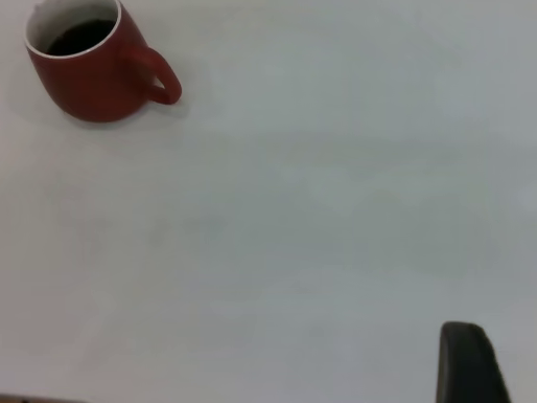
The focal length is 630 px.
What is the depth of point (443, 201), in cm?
53.5
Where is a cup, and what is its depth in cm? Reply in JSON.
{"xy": [88, 76], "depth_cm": 52.3}
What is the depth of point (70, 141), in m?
0.571
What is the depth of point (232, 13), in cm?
63.9
